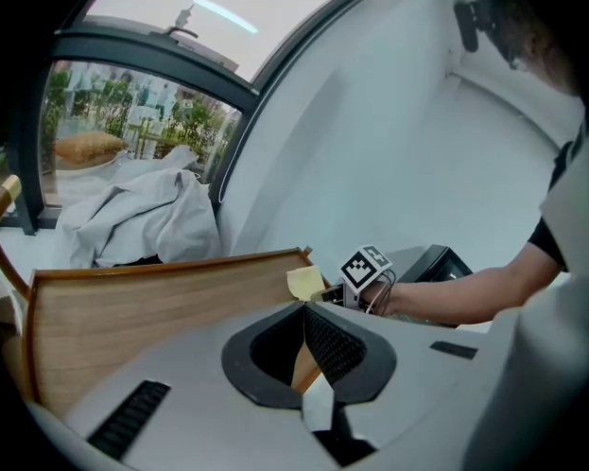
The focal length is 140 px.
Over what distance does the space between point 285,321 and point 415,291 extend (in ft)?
0.88

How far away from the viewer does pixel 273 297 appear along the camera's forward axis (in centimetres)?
30.4

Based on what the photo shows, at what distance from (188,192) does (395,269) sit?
1341 mm

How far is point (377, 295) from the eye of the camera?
0.23 meters

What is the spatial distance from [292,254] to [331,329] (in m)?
0.39

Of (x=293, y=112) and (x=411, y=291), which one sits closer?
(x=411, y=291)

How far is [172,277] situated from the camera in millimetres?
205

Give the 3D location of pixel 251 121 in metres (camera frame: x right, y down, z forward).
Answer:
(-0.169, -0.435, 0.449)

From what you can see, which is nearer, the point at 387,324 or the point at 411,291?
the point at 387,324

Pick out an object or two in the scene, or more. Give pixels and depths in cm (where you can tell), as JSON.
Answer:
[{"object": "tabletop", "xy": [147, 301]}, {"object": "cloth", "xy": [303, 282], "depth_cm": 35.8}]

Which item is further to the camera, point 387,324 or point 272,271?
point 272,271

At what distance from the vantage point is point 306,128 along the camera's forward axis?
1.233ft

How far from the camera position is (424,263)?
69.3 cm

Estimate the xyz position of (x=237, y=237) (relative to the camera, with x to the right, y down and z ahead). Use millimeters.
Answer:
(-208, 9, 506)

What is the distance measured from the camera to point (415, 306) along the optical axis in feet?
0.66

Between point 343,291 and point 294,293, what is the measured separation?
0.444 feet

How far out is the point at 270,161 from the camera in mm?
401

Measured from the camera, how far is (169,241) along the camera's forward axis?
0.32 metres
